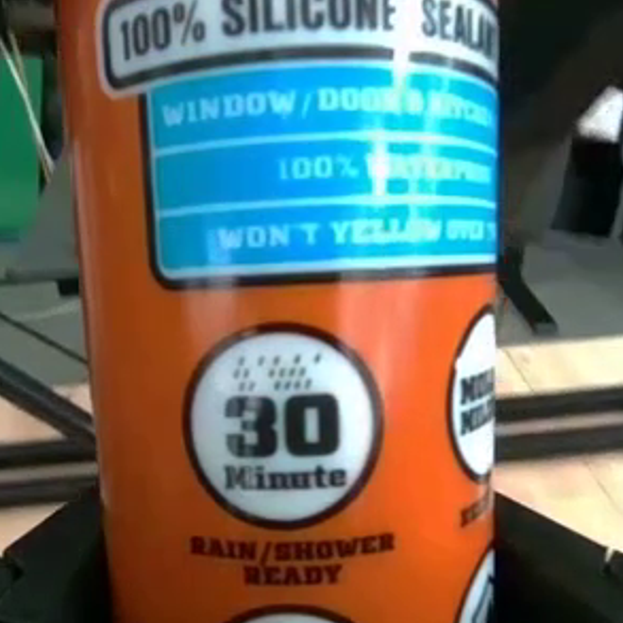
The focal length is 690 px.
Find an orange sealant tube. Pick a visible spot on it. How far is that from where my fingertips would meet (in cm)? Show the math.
Where the fingertips would meet: at (291, 489), depth ≈ 10.9 cm
Orange sealant tube: at (283, 111), depth ≈ 5.9 cm
Ahead = object depth − fingertip depth = 5.9 − 10.9 = -5.0 cm
Right of the fingertips ≈ -0.6 cm
Down from the fingertips ≈ -4.1 cm
Total distance = √(ahead² + right² + down²) = √((-5.0)² + (-0.6)² + (-4.1)²) = 6.5 cm
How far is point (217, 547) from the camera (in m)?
0.065
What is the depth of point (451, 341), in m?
0.066
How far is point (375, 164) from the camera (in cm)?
6.0
